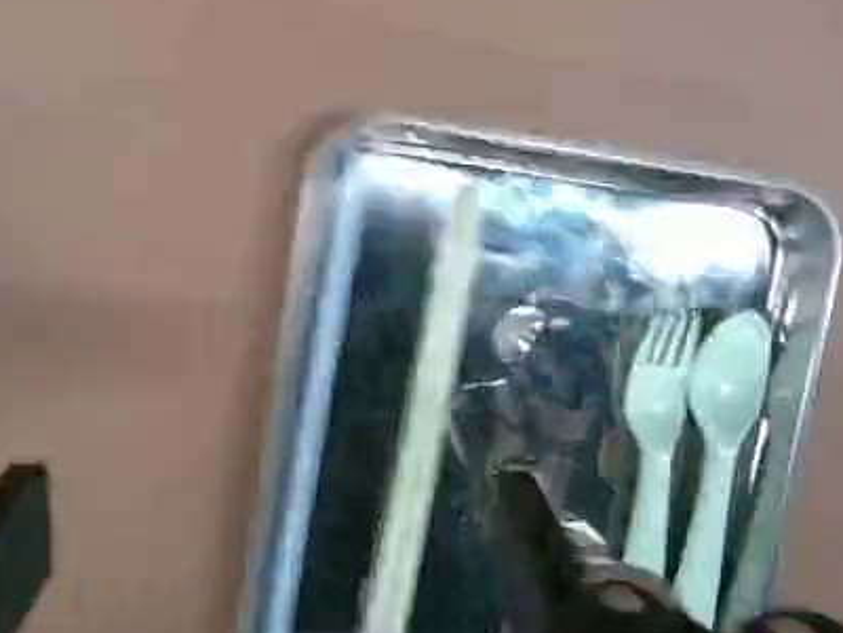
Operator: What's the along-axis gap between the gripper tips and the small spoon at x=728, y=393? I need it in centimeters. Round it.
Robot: 17 cm
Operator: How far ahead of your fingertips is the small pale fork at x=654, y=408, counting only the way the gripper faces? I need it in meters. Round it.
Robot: 0.17 m
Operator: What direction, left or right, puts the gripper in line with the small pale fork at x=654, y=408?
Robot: Right
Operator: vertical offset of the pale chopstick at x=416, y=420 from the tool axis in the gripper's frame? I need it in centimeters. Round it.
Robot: Down 5 cm
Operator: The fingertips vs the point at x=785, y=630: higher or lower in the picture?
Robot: Higher
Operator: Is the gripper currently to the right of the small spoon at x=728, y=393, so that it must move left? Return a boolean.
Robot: False
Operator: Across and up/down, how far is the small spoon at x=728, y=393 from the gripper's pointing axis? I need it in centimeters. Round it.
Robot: Right 17 cm, down 4 cm
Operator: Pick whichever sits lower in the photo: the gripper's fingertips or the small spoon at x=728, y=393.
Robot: The gripper's fingertips
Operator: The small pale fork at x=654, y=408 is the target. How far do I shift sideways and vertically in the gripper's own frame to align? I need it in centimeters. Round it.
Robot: Right 14 cm, down 5 cm
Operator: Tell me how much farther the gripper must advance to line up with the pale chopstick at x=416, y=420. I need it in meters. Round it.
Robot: 0.16 m
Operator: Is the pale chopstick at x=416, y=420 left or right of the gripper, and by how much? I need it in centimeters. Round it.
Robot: Right 4 cm
